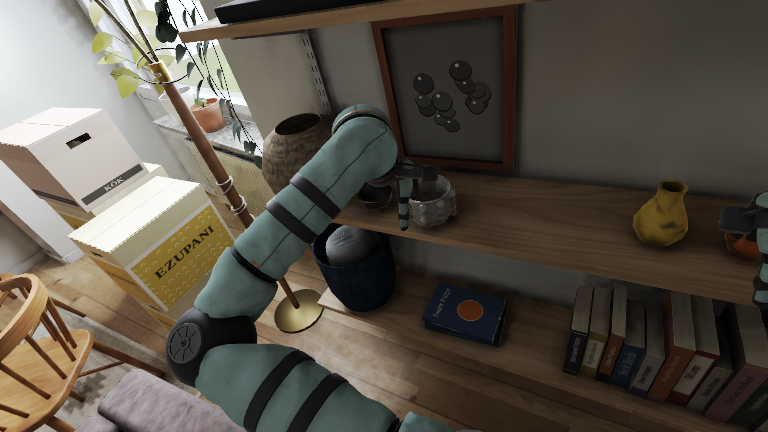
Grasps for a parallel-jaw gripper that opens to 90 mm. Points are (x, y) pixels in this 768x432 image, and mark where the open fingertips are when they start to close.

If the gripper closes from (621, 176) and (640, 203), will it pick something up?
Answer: No

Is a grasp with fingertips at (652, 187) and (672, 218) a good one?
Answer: Yes

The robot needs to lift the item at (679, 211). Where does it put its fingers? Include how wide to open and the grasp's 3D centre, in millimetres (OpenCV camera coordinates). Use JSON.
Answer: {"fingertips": [[638, 202], [696, 200]], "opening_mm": 81, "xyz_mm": [468, -24, 599]}

